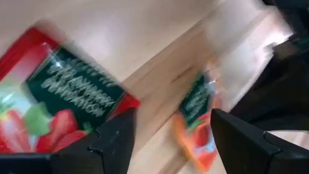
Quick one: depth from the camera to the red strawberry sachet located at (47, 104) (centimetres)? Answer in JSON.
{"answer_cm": 8.1}
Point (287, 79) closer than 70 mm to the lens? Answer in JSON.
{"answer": false}
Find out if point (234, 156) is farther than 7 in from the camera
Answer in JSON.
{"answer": false}
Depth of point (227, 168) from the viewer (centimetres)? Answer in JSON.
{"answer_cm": 8.6}
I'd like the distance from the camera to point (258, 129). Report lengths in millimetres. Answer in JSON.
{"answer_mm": 76}
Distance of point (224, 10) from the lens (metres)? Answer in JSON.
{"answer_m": 0.152}
